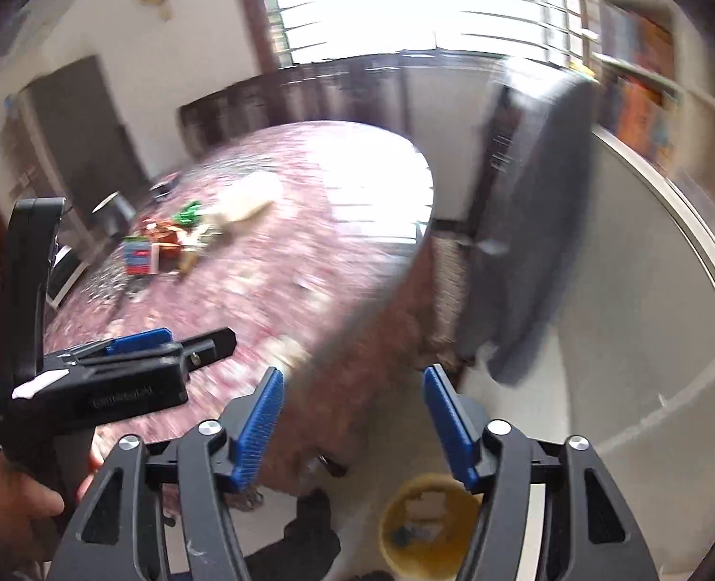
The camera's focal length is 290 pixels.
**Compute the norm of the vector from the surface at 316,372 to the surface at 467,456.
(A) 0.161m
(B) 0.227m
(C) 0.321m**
(B)

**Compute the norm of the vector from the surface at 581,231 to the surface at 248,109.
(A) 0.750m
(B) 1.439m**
(B)

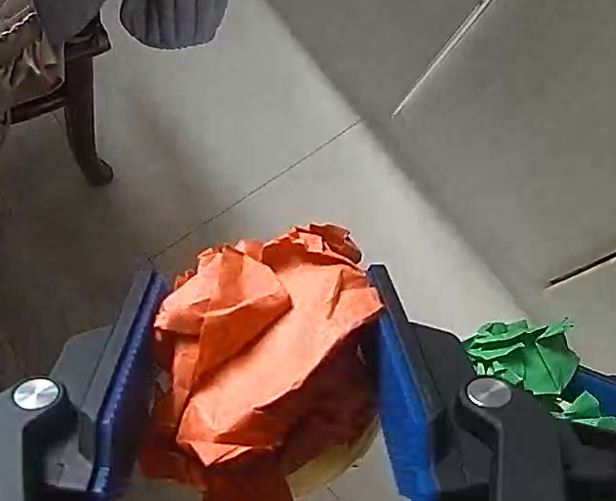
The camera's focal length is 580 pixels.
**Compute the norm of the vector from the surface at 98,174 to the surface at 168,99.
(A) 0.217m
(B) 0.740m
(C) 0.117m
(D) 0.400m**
(A)

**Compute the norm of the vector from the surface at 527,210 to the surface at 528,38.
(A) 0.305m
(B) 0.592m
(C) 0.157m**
(A)

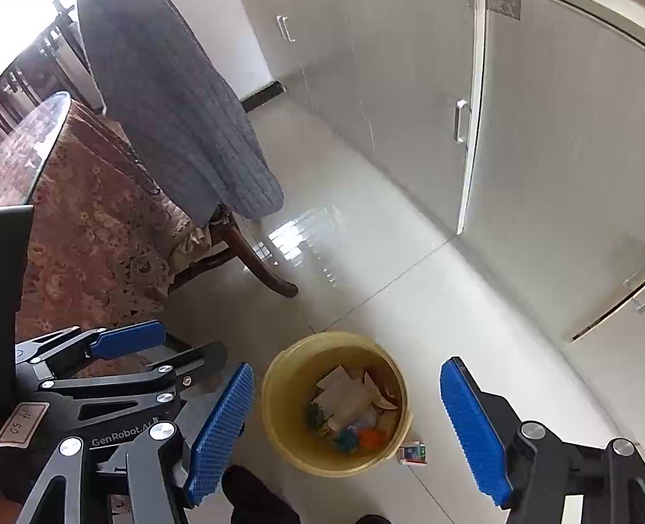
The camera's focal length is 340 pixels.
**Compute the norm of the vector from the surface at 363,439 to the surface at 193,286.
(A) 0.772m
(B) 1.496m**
(A)

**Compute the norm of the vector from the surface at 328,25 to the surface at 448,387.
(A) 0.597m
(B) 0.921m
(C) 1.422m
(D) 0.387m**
(B)

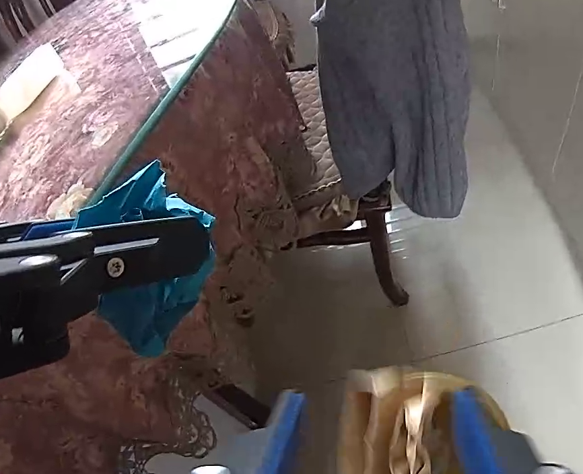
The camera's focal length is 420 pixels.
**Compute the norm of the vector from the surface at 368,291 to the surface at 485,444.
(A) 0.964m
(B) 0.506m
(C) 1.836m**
(A)

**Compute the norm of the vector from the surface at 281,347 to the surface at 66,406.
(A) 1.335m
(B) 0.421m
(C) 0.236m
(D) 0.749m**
(D)

